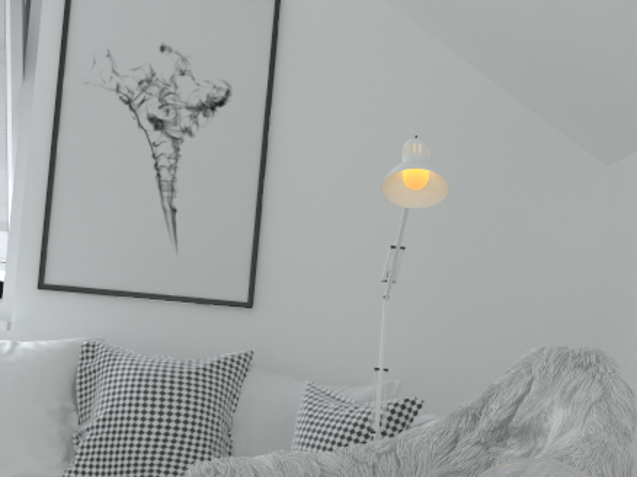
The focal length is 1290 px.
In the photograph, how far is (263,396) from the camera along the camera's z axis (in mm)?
3831

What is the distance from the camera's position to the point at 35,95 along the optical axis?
4.34 meters

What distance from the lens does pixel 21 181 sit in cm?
444

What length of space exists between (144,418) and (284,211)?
979 millimetres

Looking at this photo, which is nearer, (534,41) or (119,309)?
(534,41)

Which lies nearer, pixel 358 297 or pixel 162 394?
pixel 162 394

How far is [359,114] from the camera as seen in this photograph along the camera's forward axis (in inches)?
172

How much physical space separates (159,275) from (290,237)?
1.50 ft

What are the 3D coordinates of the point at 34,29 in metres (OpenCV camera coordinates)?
(-0.99, -0.72, 4.49)

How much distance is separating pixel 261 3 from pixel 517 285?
1.28 m

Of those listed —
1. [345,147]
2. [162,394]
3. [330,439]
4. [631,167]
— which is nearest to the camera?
[330,439]

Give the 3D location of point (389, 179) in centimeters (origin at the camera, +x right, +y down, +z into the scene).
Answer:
(15, -12, 270)

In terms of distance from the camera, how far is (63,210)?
4.30 m

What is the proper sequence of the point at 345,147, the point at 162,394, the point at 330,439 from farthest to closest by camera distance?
the point at 345,147 > the point at 162,394 > the point at 330,439

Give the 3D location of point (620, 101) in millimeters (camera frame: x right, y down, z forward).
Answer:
(869, -394, 3782)

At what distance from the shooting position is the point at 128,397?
373cm

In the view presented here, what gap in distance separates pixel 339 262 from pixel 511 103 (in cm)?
79

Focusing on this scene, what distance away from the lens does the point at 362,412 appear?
345 cm

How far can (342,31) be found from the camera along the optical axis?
4402 millimetres

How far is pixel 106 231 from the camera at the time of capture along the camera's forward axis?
14.1 ft

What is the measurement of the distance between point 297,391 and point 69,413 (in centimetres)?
69

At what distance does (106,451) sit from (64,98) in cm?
130
